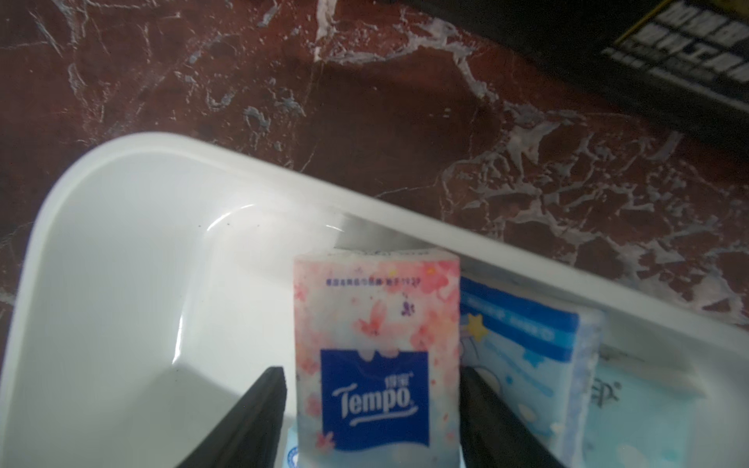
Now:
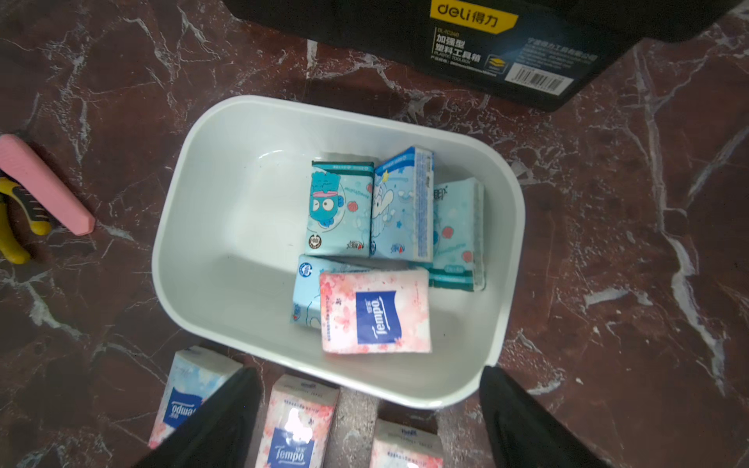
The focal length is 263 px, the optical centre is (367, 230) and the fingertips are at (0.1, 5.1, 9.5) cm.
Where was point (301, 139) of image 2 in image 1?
[296, 197]
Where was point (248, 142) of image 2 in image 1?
[190, 202]
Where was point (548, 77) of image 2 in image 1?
out of view
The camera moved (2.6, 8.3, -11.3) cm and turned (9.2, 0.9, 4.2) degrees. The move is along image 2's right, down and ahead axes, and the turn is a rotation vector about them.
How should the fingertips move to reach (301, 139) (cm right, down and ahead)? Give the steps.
Same point in image 1: (296, 197)
Lens distortion: small
Without the rotation = (296, 197) rotated by (-9.2, -0.9, -4.2) degrees = (291, 245)
Disparity in y = 245 − 139 = 106 px
Pixels from centre = 245 − 230 = 15 px
Depth = (focal length × move down − pixels from centre × move ahead) ÷ disparity = (263 × 8.3 − 15 × (-11.3)) ÷ 106 = (2182.9 − (-169.5)) ÷ 106 = 2352.4 ÷ 106 = 22.2 cm
Right of the camera ≈ -5.6 cm
Down from the camera ≈ -7.1 cm
Offset = (right, down, depth) − fingertips = (-5.6, -7.1, 22.2) − (0.1, 5.1, 9.5) = (-5.7, -12.2, 12.7) cm
Is that point where the fingertips would close? no
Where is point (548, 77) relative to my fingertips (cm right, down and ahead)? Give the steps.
Same point in image 1: out of view, so can't triangulate
Depth ≈ 19.0 cm
Right of the camera ≈ 13.1 cm
Down from the camera ≈ -10.3 cm
Offset = (right, down, depth) − fingertips = (13.1, -10.3, 19.0) − (0.1, 5.1, 9.5) = (13.0, -15.4, 9.5) cm
Is that point where the fingertips would close? no
